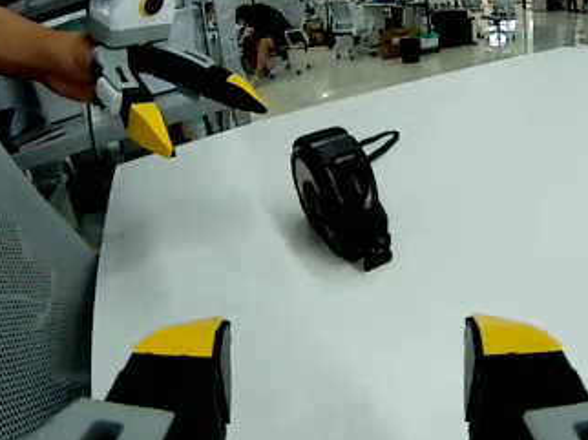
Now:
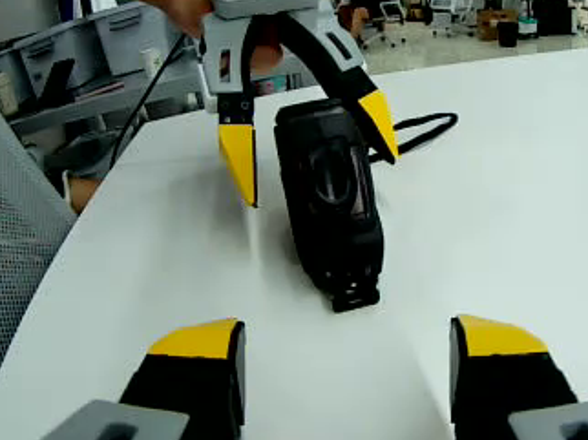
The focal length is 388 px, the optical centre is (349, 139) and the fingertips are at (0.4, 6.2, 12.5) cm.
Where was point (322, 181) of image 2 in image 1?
[347, 183]
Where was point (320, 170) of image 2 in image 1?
[345, 175]
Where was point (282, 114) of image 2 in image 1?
[301, 140]
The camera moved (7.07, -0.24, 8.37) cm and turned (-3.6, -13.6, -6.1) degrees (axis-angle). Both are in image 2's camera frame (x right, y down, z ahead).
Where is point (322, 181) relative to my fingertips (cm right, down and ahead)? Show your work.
Same point in image 1: (347, 183)
Lens distortion: small
Without the rotation = (347, 183) rotated by (3.6, 13.6, 6.1) degrees = (437, 164)
Parallax in x = 437 - 322 = 115 px
Pixels from centre = 437 - 349 = 88 px
Depth = (focal length * move right - pixels from centre * move ahead) / parallax = (388 * 7.07 - 88 * 8.37) / 115 = (2743.16 - 736.56) / 115 = 2006.6 / 115 = 17.4 cm
Right of the camera = (x - centre x) * depth / focal length = (322 - 349) * 17.4 / 388 = -1.2 cm
Down from the camera = (y - centre y) * depth / focal length = (181 - 139) * 17.4 / 388 = 1.9 cm
Offset = (right, down, depth) - fingertips = (-1.2, 1.9, 17.4) - (0.4, 6.2, 12.5) = (-1.6, -4.3, 4.9) cm
Between the fingers? no
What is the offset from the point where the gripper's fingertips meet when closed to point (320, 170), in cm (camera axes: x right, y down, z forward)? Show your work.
Same point in image 1: (345, 175)
Lens distortion: small
Without the rotation = (345, 175) rotated by (3.6, 13.6, 6.1) degrees = (436, 155)
Parallax in x = 436 - 320 = 116 px
Pixels from centre = 436 - 349 = 87 px
Depth = (focal length * move right - pixels from centre * move ahead) / parallax = (388 * 7.07 - 87 * 8.37) / 116 = (2743.16 - 728.19) / 116 = 2014.97 / 116 = 17.4 cm
Right of the camera = (x - centre x) * depth / focal length = (320 - 349) * 17.4 / 388 = -1.3 cm
Down from the camera = (y - centre y) * depth / focal length = (170 - 139) * 17.4 / 388 = 1.4 cm
Offset = (right, down, depth) - fingertips = (-1.3, 1.4, 17.4) - (0.4, 6.2, 12.5) = (-1.7, -4.8, 4.9) cm
Between the fingers? no
